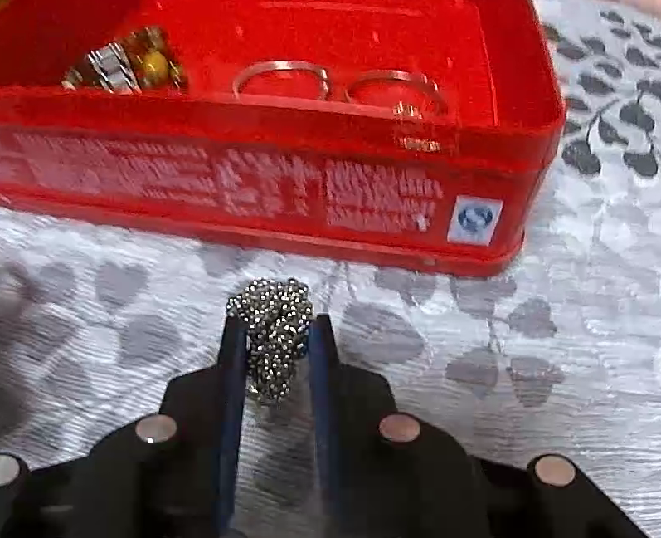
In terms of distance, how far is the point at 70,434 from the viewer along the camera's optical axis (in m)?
0.143

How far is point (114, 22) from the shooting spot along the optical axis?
0.288m

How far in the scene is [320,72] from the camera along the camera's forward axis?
0.246m

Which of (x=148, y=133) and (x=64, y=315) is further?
(x=64, y=315)

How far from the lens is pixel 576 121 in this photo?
231mm

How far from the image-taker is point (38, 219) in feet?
0.638

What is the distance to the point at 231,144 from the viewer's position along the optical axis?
14.6 cm

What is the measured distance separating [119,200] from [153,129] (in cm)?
4.4

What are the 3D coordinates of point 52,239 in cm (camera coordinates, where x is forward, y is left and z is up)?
(18.8, 11.4, 1.0)

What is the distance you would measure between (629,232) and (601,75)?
0.122m

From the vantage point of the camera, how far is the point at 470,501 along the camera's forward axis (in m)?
0.064

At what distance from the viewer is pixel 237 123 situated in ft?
0.454

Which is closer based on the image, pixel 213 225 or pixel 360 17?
pixel 213 225

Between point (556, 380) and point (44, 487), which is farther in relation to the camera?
point (556, 380)

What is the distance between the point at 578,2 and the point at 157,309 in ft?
1.173

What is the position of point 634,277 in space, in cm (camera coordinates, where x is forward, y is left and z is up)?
(17.7, -12.1, -0.7)

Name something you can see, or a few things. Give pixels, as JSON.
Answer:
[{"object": "bunched silver chain", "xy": [274, 338]}]

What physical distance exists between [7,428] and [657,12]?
2.492ft
